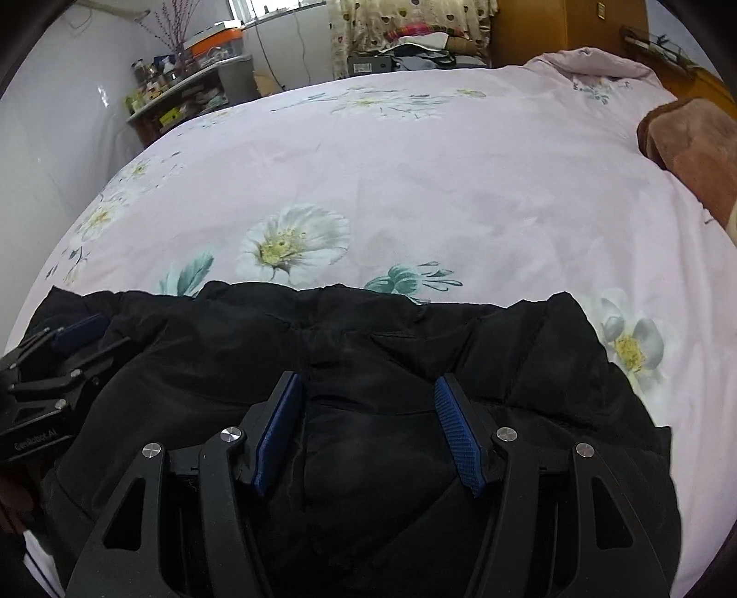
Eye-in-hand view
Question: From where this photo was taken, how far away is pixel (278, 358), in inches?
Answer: It's roughly 5.2 inches from the lens.

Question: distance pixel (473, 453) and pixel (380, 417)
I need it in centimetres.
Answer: Close to 5.1 centimetres.

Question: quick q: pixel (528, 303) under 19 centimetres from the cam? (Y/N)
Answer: Y

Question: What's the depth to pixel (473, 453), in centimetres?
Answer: Close to 6.9 centimetres.

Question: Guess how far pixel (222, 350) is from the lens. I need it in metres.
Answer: Looks like 0.127 metres.

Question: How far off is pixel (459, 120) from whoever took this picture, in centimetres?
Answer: About 33.3 centimetres from the camera.

